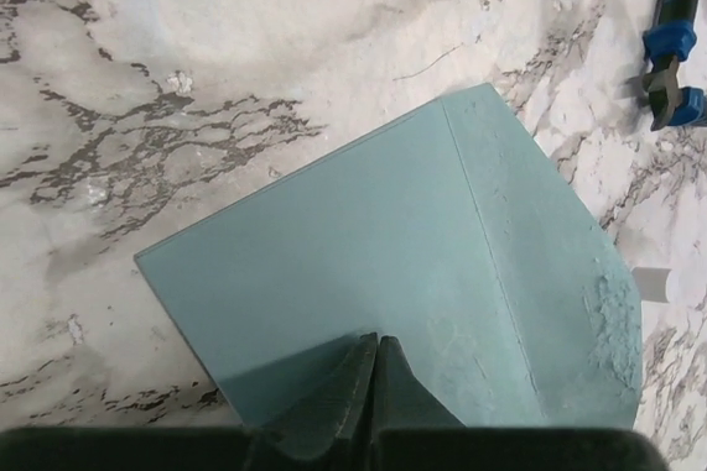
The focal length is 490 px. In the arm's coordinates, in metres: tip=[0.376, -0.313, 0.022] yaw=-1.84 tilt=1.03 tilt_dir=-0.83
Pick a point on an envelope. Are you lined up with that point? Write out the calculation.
Envelope: at (372, 230)
Spot straight below the gripper: (366, 344)
Gap right in the image ≈ 0.000 m
Gap up in the image ≈ 0.036 m
Image right, in the arm's axes = (cos(yaw), sin(yaw)) = (cos(-1.84), sin(-1.84)) = (-0.266, -0.964)
Image up, in the arm's axes = (-sin(yaw), cos(yaw)) = (0.964, -0.266)
Move = gap right · image right + gap up · image up = 0.000 · (-0.266, -0.964) + 0.036 · (0.964, -0.266) = (0.035, -0.010) m
New position = tip + move = (0.376, -0.313) + (0.035, -0.010) = (0.411, -0.323) m
Distance to move = √(0.035² + (-0.010)²) = 0.036 m
Lined up (within 0.02 m)? 0.036 ≥ 0.02, so no
